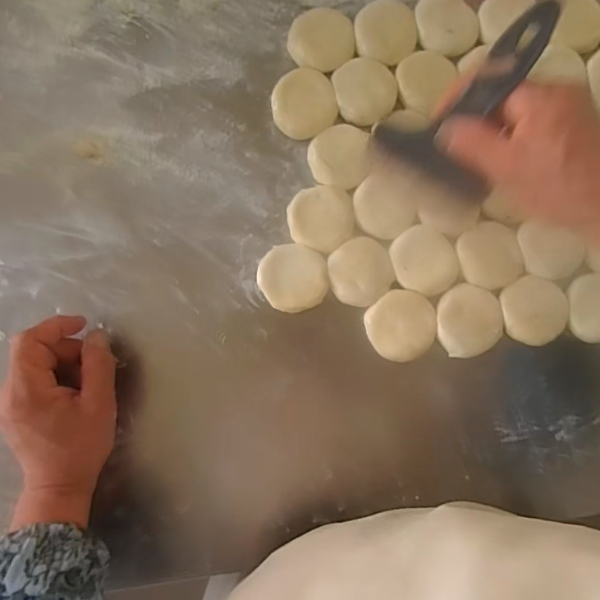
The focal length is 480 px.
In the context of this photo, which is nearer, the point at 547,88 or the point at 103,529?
the point at 547,88

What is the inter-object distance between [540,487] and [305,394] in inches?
8.70

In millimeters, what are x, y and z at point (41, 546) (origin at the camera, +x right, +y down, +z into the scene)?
(-176, 168, 340)

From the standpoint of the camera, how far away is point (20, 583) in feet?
1.044

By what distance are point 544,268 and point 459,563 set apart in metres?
0.275

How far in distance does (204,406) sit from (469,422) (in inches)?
9.19

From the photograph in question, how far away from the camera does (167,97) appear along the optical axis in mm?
428

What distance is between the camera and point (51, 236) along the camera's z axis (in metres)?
0.429

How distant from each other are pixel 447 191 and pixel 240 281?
0.193 m

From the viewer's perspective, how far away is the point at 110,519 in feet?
1.403

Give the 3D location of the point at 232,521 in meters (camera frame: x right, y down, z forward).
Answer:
(-0.057, 0.189, 0.420)

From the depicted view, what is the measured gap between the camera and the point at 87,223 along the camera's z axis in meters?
0.427

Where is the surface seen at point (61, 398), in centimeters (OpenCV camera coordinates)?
(-17.9, 7.4, 37.1)

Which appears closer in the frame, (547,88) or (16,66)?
(547,88)

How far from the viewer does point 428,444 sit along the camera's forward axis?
1.391 ft

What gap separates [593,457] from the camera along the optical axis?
0.416 m

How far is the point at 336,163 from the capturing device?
411 millimetres

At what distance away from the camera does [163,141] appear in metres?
0.427

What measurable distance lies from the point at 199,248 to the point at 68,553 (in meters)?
0.248

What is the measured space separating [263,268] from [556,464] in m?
0.307
